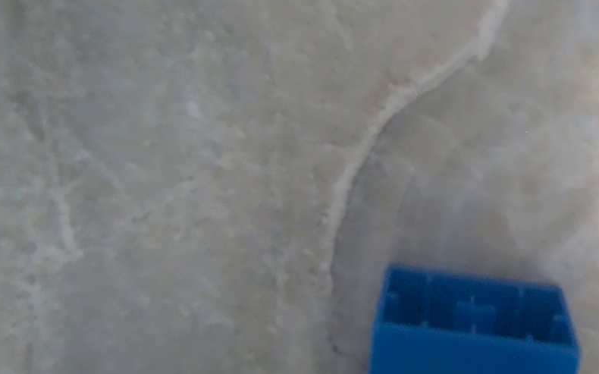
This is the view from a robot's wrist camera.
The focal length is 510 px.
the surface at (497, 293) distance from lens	0.083 m.
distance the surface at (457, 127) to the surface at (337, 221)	0.026 m.
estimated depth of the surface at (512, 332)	0.083 m.
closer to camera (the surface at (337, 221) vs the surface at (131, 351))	The surface at (337, 221).
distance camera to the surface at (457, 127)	0.078 m.
